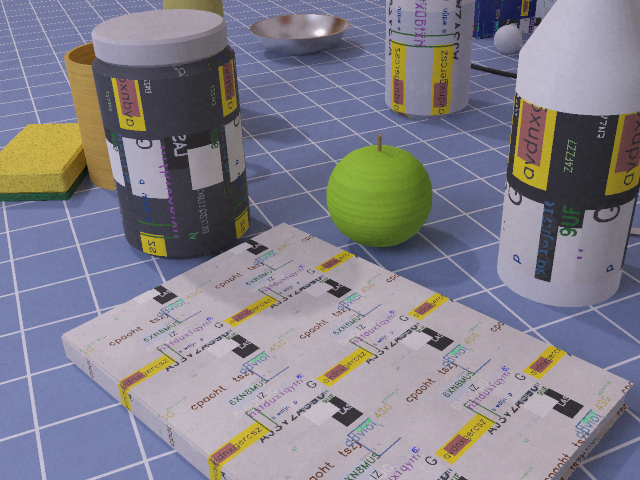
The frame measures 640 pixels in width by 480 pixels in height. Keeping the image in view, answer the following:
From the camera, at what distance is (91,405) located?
1.136 ft

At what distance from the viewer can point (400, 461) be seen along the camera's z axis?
291 millimetres

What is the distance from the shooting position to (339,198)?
1.435ft

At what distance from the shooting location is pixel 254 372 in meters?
0.34

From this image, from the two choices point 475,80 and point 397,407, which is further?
point 475,80

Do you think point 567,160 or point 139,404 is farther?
point 567,160

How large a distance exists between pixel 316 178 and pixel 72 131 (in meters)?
0.21

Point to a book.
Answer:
[341,374]

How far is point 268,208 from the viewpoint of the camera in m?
0.52

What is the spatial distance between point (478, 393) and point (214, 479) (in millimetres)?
121

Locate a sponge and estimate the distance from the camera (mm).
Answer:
(43,163), 538 mm

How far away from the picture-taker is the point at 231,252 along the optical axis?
437 mm

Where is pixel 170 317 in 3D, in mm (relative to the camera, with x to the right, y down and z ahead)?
(-79, 41, 382)

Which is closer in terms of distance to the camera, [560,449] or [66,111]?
[560,449]

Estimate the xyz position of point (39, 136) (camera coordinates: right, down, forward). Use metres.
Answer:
(-0.227, -0.084, 0.586)

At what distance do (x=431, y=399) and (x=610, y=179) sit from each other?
0.476 feet

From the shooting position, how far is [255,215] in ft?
1.66

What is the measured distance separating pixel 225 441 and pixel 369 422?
62 mm

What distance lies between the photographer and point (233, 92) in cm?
43.0
